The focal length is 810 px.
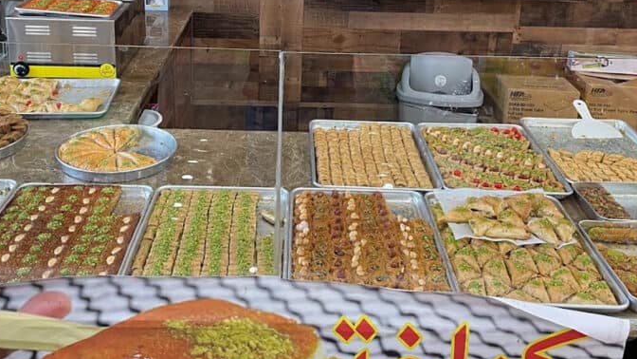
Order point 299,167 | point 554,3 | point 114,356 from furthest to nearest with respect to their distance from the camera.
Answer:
point 554,3, point 299,167, point 114,356

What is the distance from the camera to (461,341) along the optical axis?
6.47ft

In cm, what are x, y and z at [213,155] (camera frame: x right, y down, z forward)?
(-33, -8, 258)

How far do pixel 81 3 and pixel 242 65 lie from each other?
1.15 meters

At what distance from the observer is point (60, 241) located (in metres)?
2.10

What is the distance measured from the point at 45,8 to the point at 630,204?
97.0 inches

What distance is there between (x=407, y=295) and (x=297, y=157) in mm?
796

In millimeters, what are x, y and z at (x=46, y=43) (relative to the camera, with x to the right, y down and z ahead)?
(-1112, -557, 3305)

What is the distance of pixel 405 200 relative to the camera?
2459mm

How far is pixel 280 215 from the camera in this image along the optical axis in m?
2.22

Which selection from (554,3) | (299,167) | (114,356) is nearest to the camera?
(114,356)

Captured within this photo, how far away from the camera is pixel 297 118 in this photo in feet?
9.08

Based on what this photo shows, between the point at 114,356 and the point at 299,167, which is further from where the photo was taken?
the point at 299,167

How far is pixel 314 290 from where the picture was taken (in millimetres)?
1979

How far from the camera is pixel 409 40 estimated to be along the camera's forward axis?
5168mm

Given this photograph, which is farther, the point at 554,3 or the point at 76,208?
the point at 554,3

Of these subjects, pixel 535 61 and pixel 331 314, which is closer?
pixel 331 314

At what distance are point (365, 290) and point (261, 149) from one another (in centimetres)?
77

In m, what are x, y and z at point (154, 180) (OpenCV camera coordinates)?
(-0.49, 0.00, 2.42)

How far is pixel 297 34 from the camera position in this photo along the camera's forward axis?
5131mm

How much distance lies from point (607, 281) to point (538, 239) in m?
0.22

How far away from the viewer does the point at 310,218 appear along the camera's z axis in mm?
2275

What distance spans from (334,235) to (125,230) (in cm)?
56
